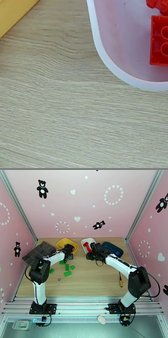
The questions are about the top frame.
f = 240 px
Query: I want to know how far the pale wood-grain counter seen at x=96, y=141 is from the camera.
Result: 23 centimeters
Query: Can you tell how far the milky white tray seen at x=107, y=45 is from the camera?
Result: 19 centimeters
Query: The surface at x=149, y=101 — depth?
Result: 23 centimeters
Query: What distance is the surface at x=138, y=108 from the camera at?
Result: 23 centimeters
Query: If I'm looking through this camera, how far away is the surface at x=33, y=94?
Result: 26 centimeters
